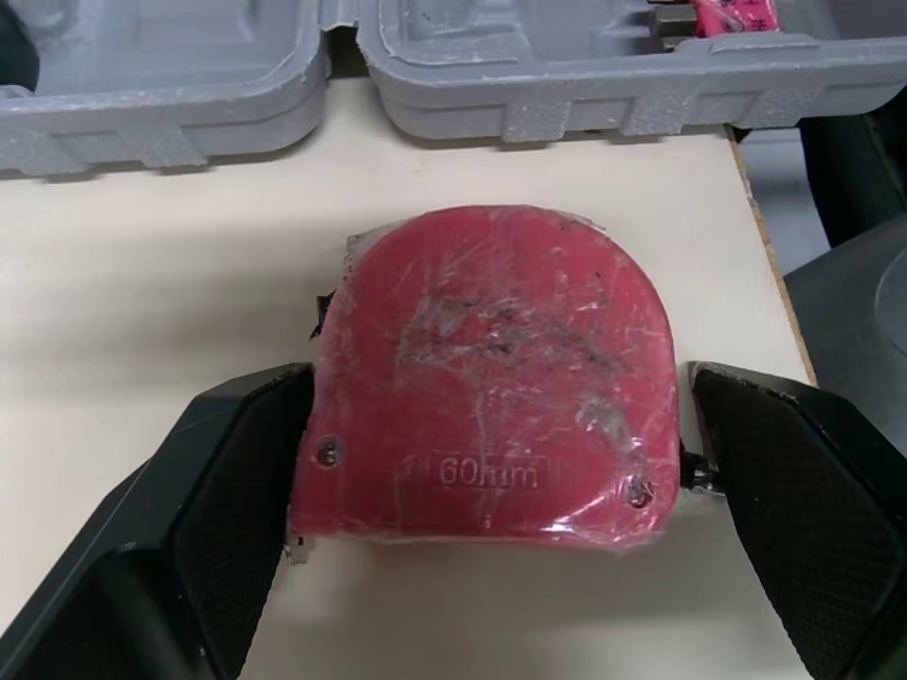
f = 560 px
check: width of the red tape measure < 0.1 m?
Yes
